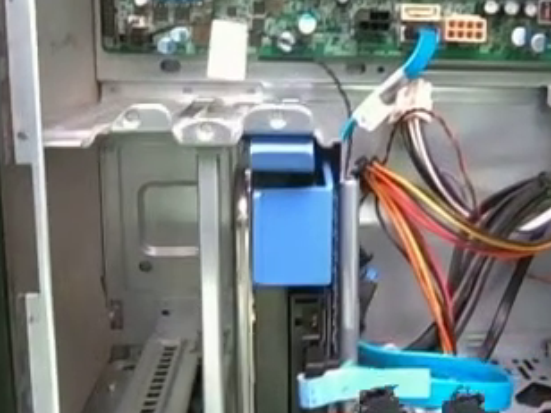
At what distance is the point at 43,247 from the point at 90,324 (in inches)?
5.32

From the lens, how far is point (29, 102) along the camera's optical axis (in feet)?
0.562

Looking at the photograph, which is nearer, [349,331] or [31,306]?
[31,306]

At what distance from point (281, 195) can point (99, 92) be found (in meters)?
0.173

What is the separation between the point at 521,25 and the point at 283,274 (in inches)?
7.57

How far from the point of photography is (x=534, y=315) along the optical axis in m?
0.359

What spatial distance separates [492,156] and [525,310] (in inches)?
3.33

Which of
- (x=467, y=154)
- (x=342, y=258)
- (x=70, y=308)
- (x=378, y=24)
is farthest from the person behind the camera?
(x=467, y=154)

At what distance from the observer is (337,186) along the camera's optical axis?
0.198 m

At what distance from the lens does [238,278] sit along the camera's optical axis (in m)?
0.200

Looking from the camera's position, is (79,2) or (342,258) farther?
(79,2)

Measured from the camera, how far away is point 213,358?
0.657 ft

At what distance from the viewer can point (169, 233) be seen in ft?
1.151

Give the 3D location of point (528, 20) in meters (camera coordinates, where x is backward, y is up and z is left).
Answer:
(-0.311, 0.086, -0.117)

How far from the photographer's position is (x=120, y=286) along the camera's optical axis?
1.167 feet

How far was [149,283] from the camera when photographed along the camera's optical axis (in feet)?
1.166

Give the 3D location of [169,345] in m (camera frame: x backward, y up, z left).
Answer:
(-0.342, -0.064, 0.048)

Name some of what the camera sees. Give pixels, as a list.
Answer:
- flat blue data cable [415, 378]
